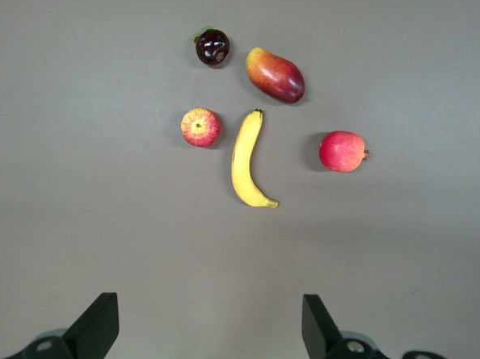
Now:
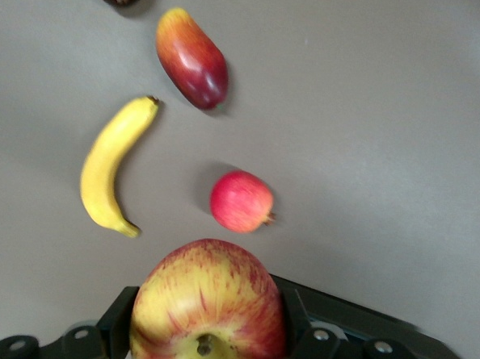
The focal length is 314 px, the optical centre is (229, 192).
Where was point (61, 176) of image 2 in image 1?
[214, 186]
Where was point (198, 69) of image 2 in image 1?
[284, 78]
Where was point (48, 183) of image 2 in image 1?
[207, 194]
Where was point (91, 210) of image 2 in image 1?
[245, 197]
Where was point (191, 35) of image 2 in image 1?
[272, 60]
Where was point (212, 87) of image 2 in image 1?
[295, 85]
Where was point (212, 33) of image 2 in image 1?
[277, 53]
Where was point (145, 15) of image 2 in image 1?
[230, 62]
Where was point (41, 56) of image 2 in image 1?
[177, 115]
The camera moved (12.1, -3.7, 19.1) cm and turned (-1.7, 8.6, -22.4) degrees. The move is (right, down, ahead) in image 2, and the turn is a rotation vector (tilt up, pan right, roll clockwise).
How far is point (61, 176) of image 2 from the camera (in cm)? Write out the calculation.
Match in image 1: (214, 186)
Lens distortion: small
Corrected for the turn = (214, 186) rotated by (1.7, -8.6, 22.4) degrees = (173, 162)
Parallax in x = 173 - 61 = 112 px
Pixels from centre = 173 - 229 = -56 px
Depth = (focal length × move right - pixels from centre × move ahead) / parallax = (314 × 12.1 - (-56) × 19.1) / 112 = (3799.4 - (-1069.6)) / 112 = 4869 / 112 = 43.5 cm
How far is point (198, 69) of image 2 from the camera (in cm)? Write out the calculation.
Match in image 1: (284, 78)
Lens distortion: small
Corrected for the turn = (284, 78) rotated by (1.7, -8.6, 22.4) degrees = (278, 91)
Parallax in x = 278 - 198 = 80 px
Pixels from centre = 278 - 229 = 49 px
Depth = (focal length × move right - pixels from centre × move ahead) / parallax = (314 × 12.1 - 49 × 19.1) / 80 = (3799.4 - 935.9) / 80 = 2863.5 / 80 = 35.8 cm
